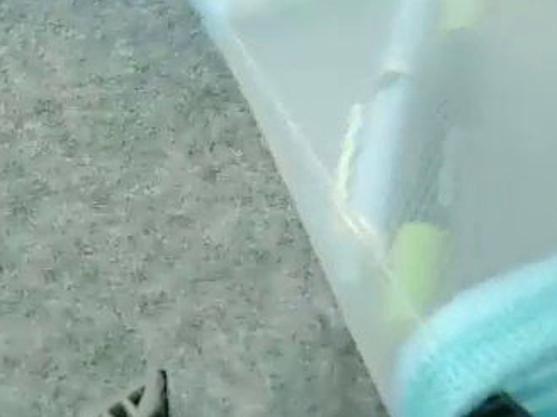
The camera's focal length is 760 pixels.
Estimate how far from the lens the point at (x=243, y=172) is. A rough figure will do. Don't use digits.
Twenty-two centimetres
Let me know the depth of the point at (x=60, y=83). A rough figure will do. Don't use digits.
Twenty-four centimetres
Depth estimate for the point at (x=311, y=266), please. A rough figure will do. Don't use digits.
Twenty centimetres
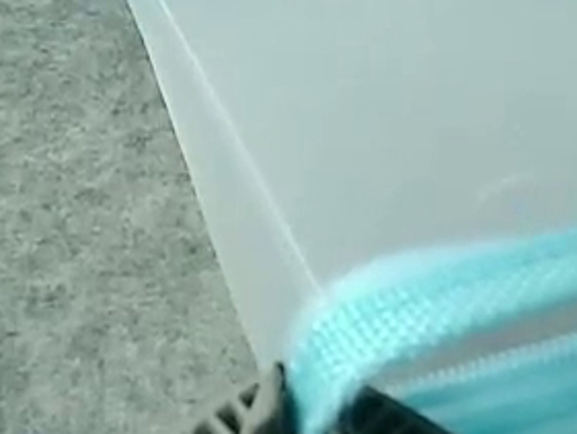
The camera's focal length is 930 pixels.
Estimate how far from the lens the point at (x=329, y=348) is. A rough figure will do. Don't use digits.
Twelve centimetres
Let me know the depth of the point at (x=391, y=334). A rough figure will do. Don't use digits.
Twelve centimetres
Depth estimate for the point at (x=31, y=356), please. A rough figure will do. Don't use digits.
Twenty centimetres
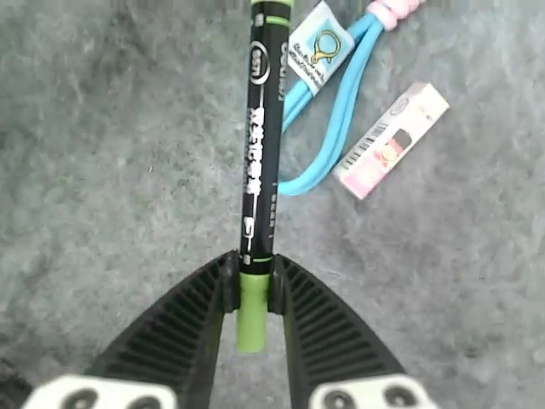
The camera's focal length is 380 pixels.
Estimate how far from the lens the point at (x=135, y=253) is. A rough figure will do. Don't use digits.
Nineteen centimetres
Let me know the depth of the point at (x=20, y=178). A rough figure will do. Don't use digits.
Eighteen centimetres
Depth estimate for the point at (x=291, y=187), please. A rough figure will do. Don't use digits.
Eighteen centimetres
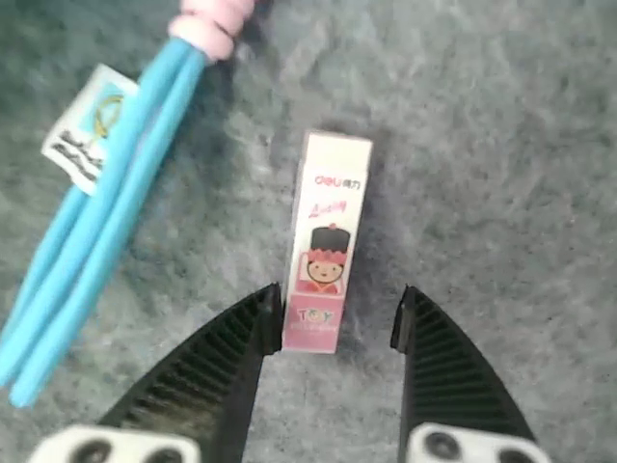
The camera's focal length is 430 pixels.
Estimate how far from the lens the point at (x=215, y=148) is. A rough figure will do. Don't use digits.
Twelve centimetres
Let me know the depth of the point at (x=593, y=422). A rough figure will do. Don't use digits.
Fourteen centimetres
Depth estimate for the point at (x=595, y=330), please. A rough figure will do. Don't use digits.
Thirteen centimetres
